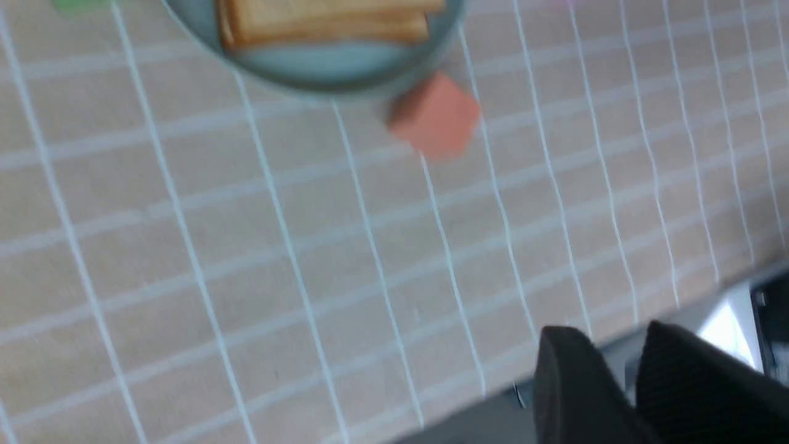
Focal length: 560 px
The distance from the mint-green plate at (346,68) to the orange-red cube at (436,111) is 5.8cm.
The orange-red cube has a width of 4.5cm.
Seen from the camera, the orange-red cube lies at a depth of 30.7cm.
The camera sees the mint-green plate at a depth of 31.8cm.
